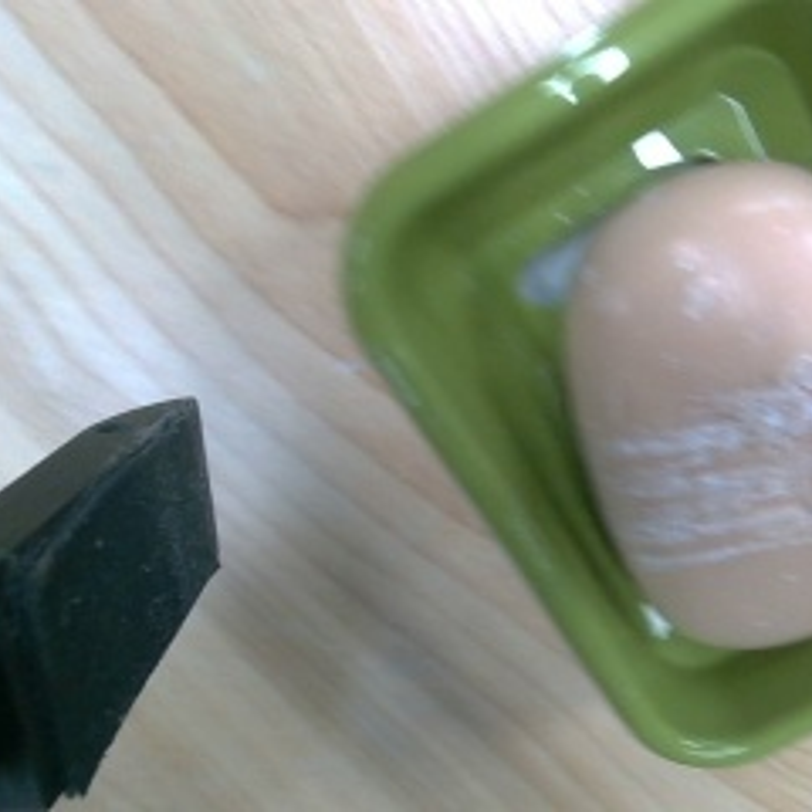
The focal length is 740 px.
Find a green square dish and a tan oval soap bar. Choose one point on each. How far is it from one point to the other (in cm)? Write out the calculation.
Green square dish: at (718, 79), depth ≈ 12.7 cm
Tan oval soap bar: at (742, 367), depth ≈ 12.1 cm
Offset in the image plane ≈ 5.0 cm
Depth offset = 12.7 − 12.1 = 0.6 cm
Distance = √(offset in the image plane² + depth offset²) = √(5.0² + 0.6²) = 5.0 cm
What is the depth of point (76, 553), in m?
0.07
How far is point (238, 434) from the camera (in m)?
0.16
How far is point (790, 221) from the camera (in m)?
0.12
